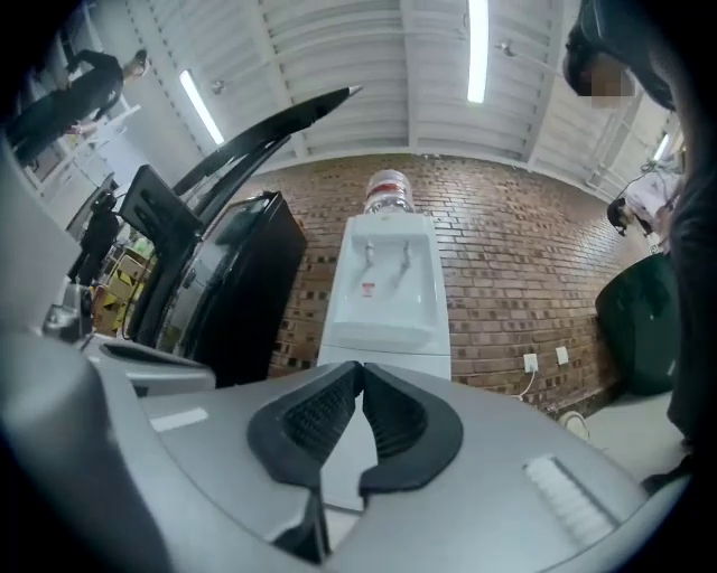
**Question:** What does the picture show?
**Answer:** It shows a gripper facing a white water dispenser in a room with a brick wall and several people around.

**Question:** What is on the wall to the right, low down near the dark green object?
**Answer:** White electrical outlets

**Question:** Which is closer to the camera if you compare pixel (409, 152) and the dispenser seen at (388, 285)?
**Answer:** dispenser seen at (388, 285)

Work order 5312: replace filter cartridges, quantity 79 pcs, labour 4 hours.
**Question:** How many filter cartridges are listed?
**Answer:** The work order lists 79 filter cartridges.

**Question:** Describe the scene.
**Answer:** A wide-angle view past a gripper with black fingertips shows a white water dispenser against a brick wall. A black cabinet-like object stands to its left, and people are visible on both sides. Long bright lights hang from a pale ceiling.

